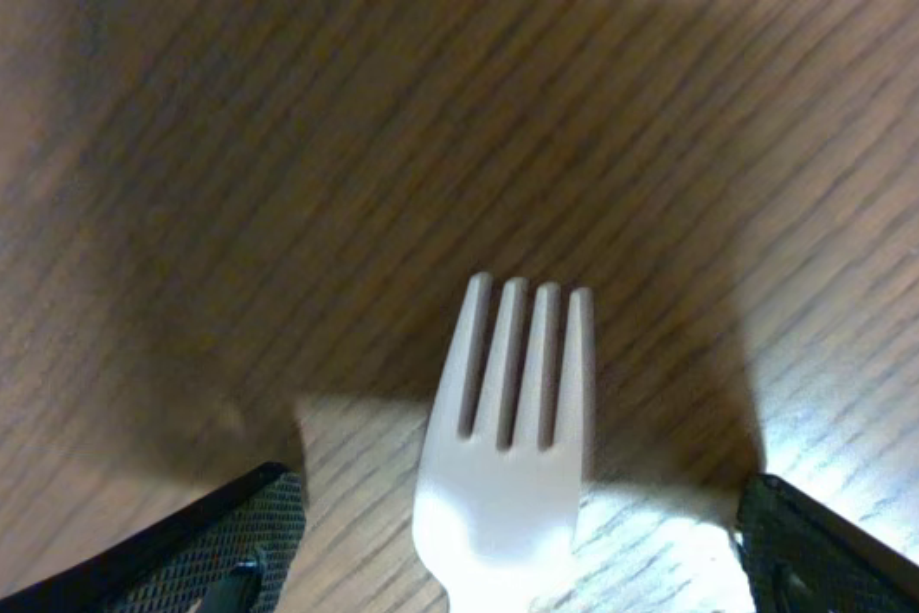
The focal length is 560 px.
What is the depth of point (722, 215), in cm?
8.3
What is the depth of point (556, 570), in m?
0.089
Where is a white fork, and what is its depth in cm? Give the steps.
Position in the image: (497, 490)
Edges: (424, 442), (582, 464)
Size in pixels = sqrt((582 - 424)^2 + (464 - 442)^2) = 160 px
True size: about 2.4 cm
Distance = focal length * true size / size in pixels = 560 * 2.4 / 160 = 8.4 cm
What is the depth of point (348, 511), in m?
0.100
